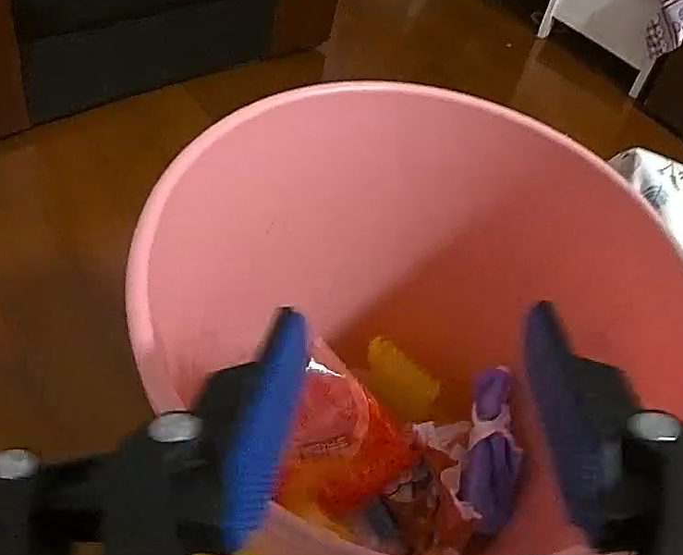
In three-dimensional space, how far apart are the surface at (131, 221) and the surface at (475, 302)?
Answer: 65.5 cm
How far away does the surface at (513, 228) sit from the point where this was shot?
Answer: 28.4 cm
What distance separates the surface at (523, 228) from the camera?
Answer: 27.9 cm
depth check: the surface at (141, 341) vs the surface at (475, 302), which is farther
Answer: the surface at (475, 302)
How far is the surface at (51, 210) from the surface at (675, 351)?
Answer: 85.7 cm
